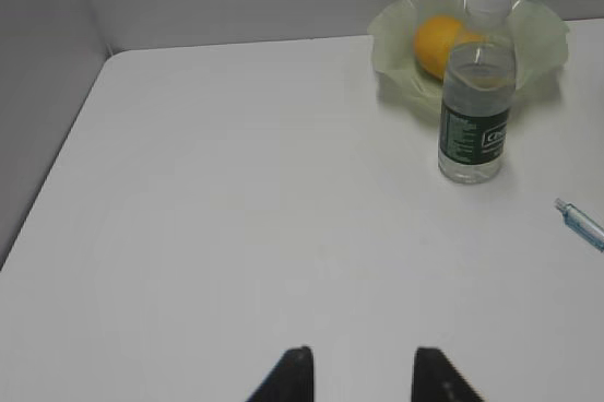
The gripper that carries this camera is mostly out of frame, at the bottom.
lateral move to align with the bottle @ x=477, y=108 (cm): right by 10.0
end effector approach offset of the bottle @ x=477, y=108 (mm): 348
